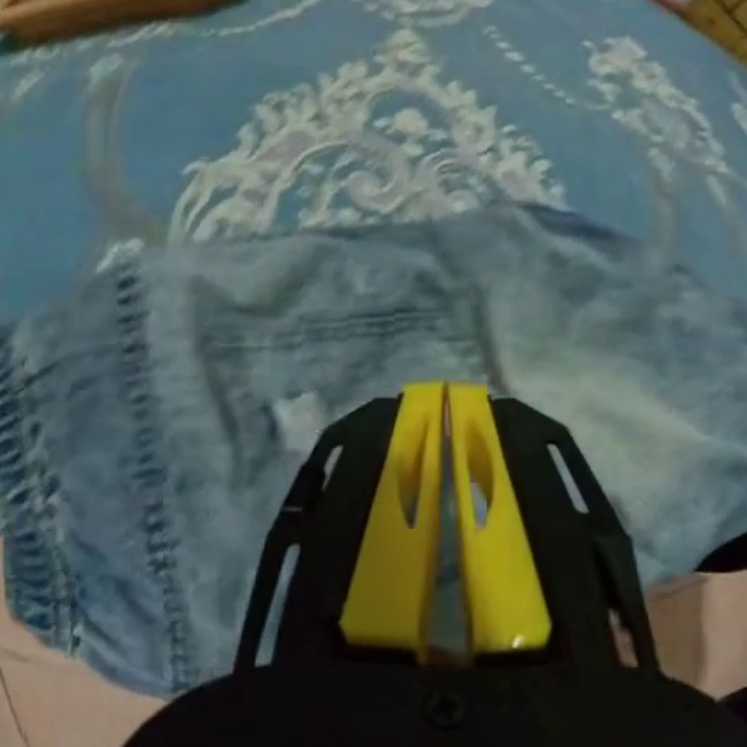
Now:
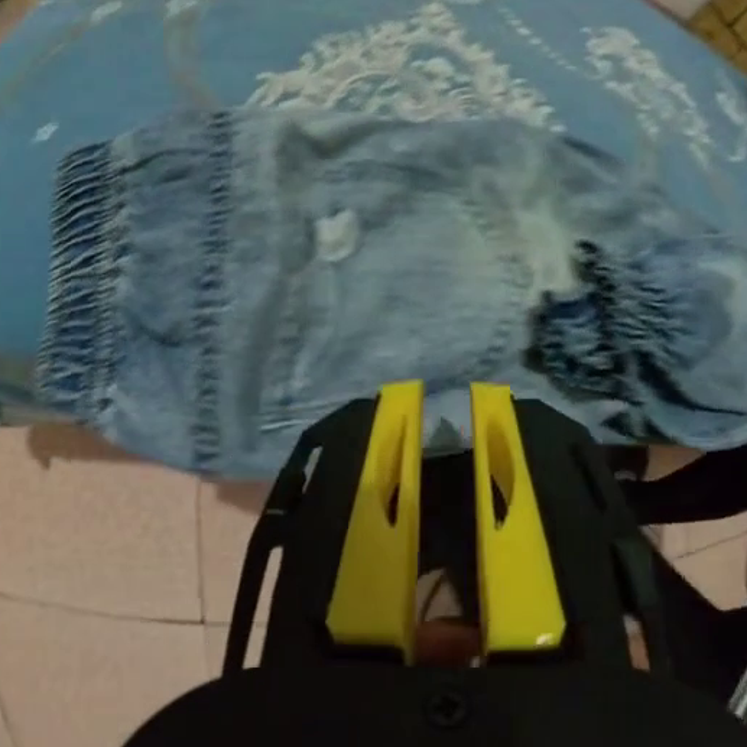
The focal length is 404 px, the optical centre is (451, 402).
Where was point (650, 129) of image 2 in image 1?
[664, 167]
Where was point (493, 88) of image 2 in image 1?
[477, 144]
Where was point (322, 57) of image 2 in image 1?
[264, 128]
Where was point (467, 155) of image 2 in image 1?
[449, 274]
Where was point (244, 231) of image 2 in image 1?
[179, 454]
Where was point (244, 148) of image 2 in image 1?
[159, 336]
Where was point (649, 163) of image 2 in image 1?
[665, 223]
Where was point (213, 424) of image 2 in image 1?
[199, 653]
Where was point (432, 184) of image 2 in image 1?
[407, 323]
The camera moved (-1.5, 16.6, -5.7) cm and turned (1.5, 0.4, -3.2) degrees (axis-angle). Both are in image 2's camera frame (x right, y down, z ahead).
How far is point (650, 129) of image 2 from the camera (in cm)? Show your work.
Same point in image 1: (664, 167)
Lens distortion: too large to triangulate
Estimated depth ≈ 58.1 cm
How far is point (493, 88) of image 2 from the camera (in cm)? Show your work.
Same point in image 1: (477, 144)
Lens distortion: too large to triangulate
Estimated depth ≈ 46.8 cm
